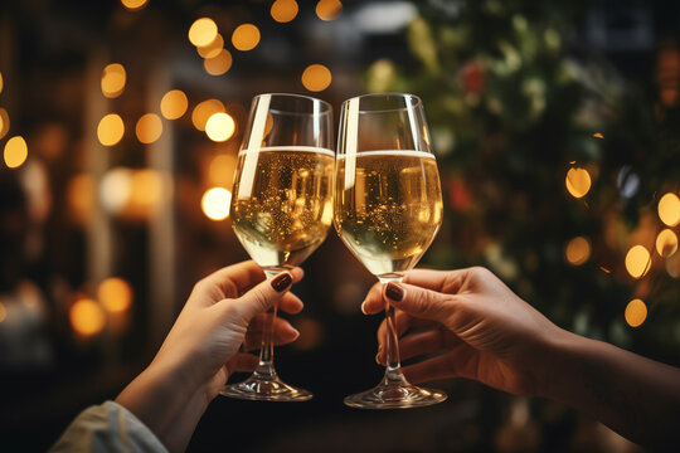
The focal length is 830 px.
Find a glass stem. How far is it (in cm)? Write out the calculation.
Pixel: (392, 342)
Endpoints: (388, 277), (394, 384)
Size in pixels = √((394 - 388)² + (384 - 277)²) = 107 px
Real size ≈ 7.6 cm
Depth = focal length × real size / size in pixels = 830 × 7.6 / 107 = 59.0 cm
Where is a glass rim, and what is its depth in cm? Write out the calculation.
Pixel: (384, 96)
Endpoints: (343, 102), (422, 101)
Size in pixels = √((422 - 343)² + (102 - 101)²) = 79 px
Real size ≈ 5.7 cm
Depth = focal length × real size / size in pixels = 830 × 5.7 / 79 = 59.9 cm
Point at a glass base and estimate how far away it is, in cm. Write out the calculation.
Pixel: (396, 397)
Endpoints: (345, 399), (446, 395)
Size in pixels = √((446 - 345)² + (399 - 395)²) = 101 px
Real size ≈ 6.9 cm
Depth = focal length × real size / size in pixels = 830 × 6.9 / 101 = 56.7 cm
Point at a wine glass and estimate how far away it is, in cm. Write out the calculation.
Pixel: (387, 212)
Endpoints: (382, 96), (394, 405)
Size in pixels = √((394 - 382)² + (405 - 96)²) = 309 px
Real size ≈ 21.3 cm
Depth = focal length × real size / size in pixels = 830 × 21.3 / 309 = 57.2 cm
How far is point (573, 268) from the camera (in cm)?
72.2
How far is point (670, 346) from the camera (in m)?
0.659
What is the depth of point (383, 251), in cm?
57.6
